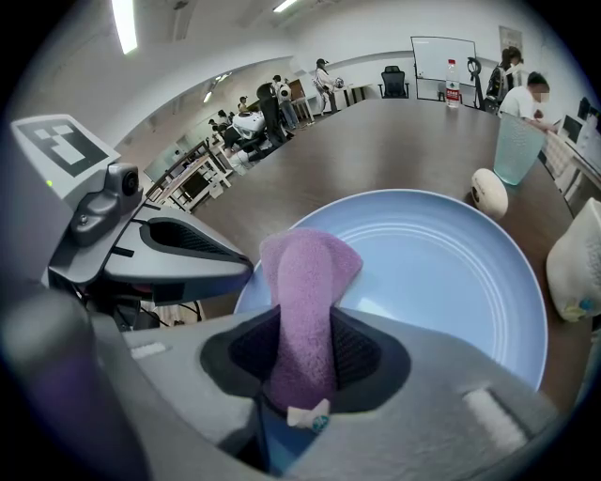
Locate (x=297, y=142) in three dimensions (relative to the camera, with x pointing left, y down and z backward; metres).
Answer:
(0.019, -0.325, -0.433)

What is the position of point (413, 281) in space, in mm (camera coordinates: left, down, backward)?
(-93, 37, -100)

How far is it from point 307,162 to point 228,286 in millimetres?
298

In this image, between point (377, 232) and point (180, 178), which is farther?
point (180, 178)

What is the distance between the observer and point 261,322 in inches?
2.82

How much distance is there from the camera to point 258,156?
1.641 metres

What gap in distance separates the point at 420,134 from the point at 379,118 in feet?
0.647

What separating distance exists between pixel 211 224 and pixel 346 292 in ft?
1.057

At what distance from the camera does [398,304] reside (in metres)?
0.096

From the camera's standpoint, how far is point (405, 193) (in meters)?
0.117

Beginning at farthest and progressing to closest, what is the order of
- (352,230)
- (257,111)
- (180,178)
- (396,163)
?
(180,178), (257,111), (396,163), (352,230)

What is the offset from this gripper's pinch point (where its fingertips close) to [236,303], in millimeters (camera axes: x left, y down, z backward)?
(74, 28, -49)

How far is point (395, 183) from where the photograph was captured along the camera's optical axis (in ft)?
0.578

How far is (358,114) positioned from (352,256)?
2.146 feet

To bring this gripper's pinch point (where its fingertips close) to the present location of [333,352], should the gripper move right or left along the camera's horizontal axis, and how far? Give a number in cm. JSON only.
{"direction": "right", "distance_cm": 2.8}

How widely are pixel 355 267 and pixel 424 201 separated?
0.093m

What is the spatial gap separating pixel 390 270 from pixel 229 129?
2.267 metres

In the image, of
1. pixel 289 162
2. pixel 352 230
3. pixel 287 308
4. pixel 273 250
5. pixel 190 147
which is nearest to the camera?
pixel 287 308

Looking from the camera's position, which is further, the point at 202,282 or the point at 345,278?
the point at 345,278

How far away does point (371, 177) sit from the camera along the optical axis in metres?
0.202

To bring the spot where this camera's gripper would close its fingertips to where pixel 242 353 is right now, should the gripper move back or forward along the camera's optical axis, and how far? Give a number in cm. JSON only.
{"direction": "back", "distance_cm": 5.5}

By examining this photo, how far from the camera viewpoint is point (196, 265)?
83 millimetres

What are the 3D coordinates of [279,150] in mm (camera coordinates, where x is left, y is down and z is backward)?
(79, -296, -438)

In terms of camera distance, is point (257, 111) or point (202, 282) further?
point (257, 111)

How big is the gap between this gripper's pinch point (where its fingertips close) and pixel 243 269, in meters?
0.050

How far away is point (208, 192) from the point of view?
9.210 feet

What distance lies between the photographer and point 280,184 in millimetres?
285
